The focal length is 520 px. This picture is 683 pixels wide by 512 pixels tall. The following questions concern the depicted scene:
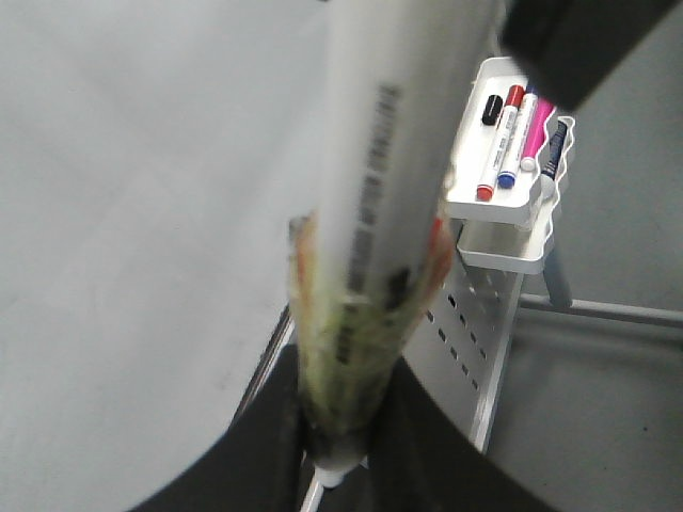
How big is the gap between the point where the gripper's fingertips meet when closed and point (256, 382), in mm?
188

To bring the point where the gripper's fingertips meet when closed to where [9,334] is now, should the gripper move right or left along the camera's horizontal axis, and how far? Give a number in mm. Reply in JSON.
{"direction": "left", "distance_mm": 116}

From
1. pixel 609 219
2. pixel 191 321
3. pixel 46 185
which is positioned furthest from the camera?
pixel 609 219

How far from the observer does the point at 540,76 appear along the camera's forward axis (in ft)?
0.222

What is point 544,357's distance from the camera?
3.653 feet

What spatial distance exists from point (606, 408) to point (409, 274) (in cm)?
110.9

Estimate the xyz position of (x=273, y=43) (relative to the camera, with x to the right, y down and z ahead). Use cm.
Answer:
(-3.7, -10.5, 28.9)

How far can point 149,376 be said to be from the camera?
0.769 feet

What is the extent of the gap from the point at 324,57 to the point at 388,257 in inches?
11.27

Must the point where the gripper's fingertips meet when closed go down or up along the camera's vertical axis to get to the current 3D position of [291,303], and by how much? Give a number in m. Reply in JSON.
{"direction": "up", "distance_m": 0.022}

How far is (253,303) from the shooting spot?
287 millimetres

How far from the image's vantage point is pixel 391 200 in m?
0.061

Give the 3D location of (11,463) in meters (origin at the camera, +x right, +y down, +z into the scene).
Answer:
(-0.117, 0.081, 0.188)

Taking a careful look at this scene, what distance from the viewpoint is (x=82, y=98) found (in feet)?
0.666

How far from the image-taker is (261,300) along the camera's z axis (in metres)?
0.293

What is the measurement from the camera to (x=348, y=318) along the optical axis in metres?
0.075

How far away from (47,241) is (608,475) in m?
1.044

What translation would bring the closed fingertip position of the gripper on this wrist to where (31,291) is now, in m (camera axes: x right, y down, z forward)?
(-0.111, -0.013, 0.075)

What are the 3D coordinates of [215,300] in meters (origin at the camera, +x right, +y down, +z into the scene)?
(-0.064, 0.033, 0.263)

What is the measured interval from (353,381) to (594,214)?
52.01 inches

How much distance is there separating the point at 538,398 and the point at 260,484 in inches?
44.39

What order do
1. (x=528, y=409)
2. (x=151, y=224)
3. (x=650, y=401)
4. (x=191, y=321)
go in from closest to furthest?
1. (x=151, y=224)
2. (x=191, y=321)
3. (x=650, y=401)
4. (x=528, y=409)

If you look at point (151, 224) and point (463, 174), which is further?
point (463, 174)

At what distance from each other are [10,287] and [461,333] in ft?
1.552

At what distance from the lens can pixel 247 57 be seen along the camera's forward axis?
0.895 feet

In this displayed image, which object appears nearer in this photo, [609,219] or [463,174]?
[463,174]
